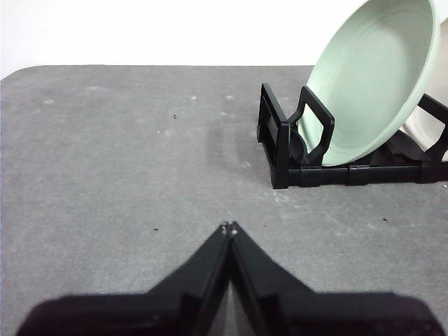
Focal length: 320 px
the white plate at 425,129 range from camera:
400 mm.
